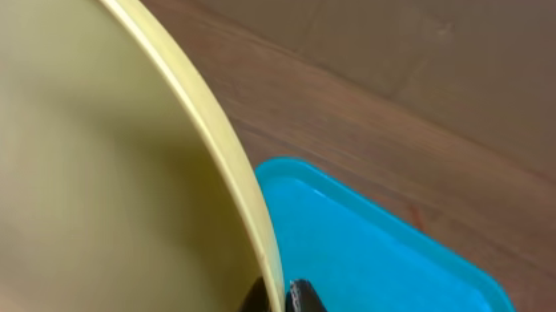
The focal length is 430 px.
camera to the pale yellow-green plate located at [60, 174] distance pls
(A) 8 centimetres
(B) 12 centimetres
B
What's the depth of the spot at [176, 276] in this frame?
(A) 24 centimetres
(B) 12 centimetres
B
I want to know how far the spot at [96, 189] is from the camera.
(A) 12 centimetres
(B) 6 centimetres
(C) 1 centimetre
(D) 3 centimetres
A
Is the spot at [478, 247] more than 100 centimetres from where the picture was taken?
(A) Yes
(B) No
B
